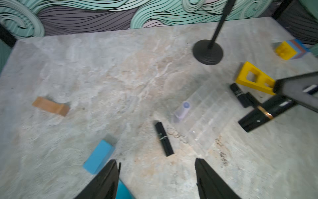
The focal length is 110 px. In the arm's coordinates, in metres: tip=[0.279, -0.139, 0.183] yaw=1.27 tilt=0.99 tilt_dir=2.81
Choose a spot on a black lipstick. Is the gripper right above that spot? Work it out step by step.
Black lipstick: pixel (164, 138)
Going straight down, the gripper lands at: (153, 167)
Error right in the picture ≈ 0.025 m
Error up in the picture ≈ 0.056 m
Picture right, in the arm's axes = (cos(yaw), sin(yaw)) = (cos(1.27), sin(1.27)) = (0.296, 0.955)
Picture up, in the arm's axes = (-sin(yaw), cos(yaw)) = (-0.955, 0.296)
Move = error right × picture right + error up × picture up = 0.025 × (0.296, 0.955) + 0.056 × (-0.955, 0.296) = (-0.046, 0.040) m
New position = tip + move = (0.279, -0.139) + (-0.046, 0.040) = (0.233, -0.099) m
Distance to move = √((-0.046)² + 0.040²) = 0.061 m
Lined up (within 0.02 m)? 0.061 ≥ 0.02, so no
